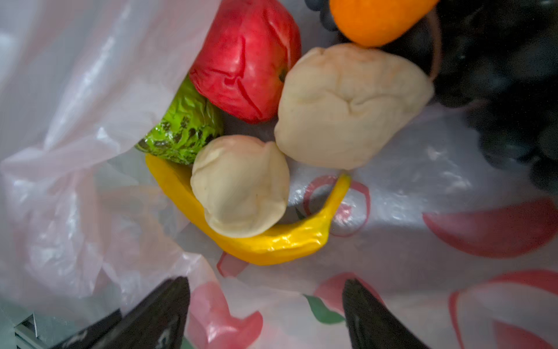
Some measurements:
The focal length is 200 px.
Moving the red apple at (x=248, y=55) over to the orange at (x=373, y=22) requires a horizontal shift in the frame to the right.
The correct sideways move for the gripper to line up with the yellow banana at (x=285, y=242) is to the right.
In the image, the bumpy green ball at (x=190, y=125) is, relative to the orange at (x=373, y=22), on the left.
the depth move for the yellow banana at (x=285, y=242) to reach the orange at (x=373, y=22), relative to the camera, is closer
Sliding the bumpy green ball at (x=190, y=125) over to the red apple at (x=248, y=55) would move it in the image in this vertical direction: up.
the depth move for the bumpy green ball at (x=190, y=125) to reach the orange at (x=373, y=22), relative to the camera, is closer
